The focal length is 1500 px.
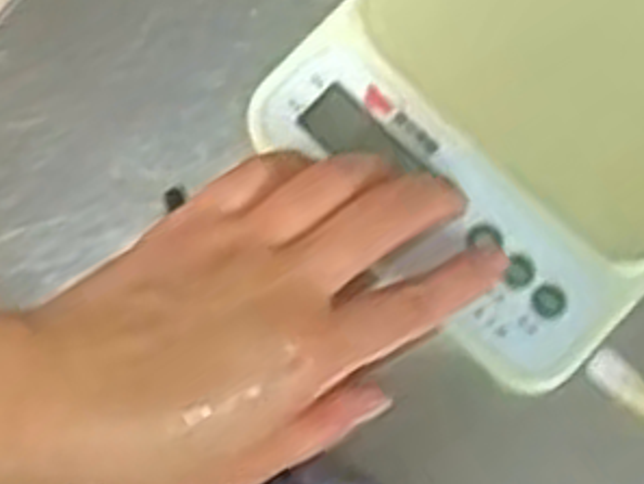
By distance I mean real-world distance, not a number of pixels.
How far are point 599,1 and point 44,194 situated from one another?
0.208m

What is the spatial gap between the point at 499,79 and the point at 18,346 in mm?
191

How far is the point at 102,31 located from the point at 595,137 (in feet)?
0.596

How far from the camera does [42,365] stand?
0.442 meters

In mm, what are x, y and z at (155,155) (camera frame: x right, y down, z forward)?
(-60, -32, 545)

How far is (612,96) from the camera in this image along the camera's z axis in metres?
0.516

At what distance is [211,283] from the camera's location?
46.0 centimetres

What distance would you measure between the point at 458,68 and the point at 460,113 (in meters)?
0.016

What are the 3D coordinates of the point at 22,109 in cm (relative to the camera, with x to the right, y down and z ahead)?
(-10.8, -4.8, 54.4)

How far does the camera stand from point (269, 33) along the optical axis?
1.781ft

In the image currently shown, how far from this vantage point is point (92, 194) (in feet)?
1.787

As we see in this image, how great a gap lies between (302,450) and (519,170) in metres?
0.123

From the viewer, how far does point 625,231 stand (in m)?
0.511

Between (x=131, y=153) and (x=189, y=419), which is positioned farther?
(x=131, y=153)

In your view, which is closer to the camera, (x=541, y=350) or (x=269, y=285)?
(x=269, y=285)

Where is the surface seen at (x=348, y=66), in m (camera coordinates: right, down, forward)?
(0.009, -0.062, 0.525)

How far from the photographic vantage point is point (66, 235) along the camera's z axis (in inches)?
21.39

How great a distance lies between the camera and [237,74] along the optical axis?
0.544 metres

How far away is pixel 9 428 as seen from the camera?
431 mm

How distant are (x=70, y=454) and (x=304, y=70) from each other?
6.42 inches
